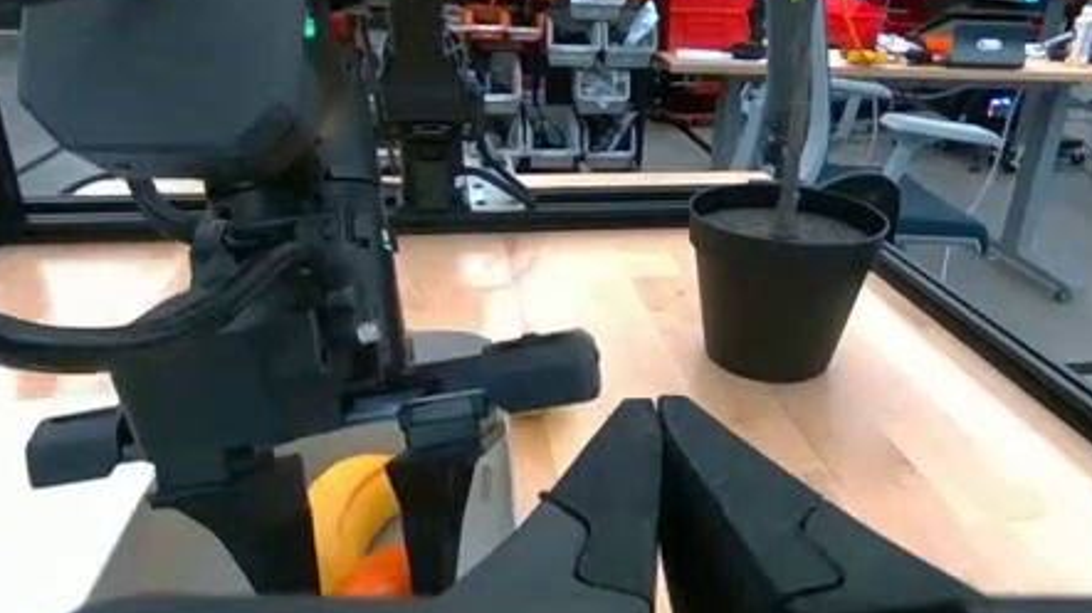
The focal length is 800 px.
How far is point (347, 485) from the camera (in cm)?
33.2
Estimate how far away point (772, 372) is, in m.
0.488
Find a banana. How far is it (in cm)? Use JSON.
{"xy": [354, 503], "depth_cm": 32.6}
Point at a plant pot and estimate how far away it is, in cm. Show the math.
Pixel: (777, 285)
Edge pixels: (698, 274), (857, 294)
Apparent span = sqrt((857 - 698)^2 + (294 - 274)^2) = 160 px
Physical span ≈ 9.3 cm
Distance = focal length * physical span / apparent span = 800 * 9.3 / 160 = 46.5 cm
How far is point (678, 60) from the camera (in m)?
2.384
